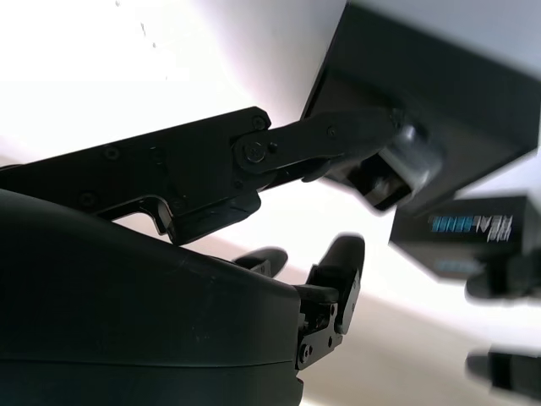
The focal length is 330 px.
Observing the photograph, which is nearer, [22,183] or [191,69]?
[22,183]

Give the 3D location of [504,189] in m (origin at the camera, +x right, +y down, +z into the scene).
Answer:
(0.145, -0.009, 0.211)

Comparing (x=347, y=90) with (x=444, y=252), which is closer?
(x=347, y=90)

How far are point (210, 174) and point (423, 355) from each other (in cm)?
105.4

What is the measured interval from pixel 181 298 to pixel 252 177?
38 millimetres

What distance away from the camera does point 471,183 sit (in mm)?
151

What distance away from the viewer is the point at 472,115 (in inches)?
4.83

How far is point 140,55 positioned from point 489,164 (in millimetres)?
211

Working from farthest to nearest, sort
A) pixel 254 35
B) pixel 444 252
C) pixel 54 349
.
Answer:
pixel 444 252, pixel 254 35, pixel 54 349

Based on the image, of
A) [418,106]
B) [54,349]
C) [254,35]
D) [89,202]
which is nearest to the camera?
[54,349]

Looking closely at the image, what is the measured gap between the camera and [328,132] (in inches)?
3.90

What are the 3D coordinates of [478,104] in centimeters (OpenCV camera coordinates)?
(7.6, -3.8, 12.5)

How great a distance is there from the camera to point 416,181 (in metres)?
0.140

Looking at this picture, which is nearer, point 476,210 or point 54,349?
point 54,349

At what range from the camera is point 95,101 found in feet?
0.975

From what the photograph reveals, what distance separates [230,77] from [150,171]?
14.8 cm

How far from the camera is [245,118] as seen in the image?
3.48 inches

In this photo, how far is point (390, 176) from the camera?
147 mm

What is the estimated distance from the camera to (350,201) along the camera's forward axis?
329mm

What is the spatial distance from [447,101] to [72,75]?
28.3 centimetres

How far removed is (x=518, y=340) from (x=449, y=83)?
68.1 centimetres

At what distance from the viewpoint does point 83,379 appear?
50 millimetres

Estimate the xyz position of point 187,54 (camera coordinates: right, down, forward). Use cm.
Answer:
(-5.5, -9.1, 20.1)
